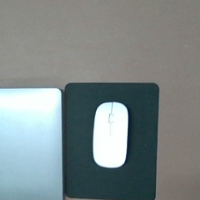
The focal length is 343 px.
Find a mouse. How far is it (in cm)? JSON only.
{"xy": [110, 135], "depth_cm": 59.4}
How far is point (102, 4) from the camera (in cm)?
57.7
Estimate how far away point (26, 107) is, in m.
0.608
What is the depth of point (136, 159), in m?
0.602
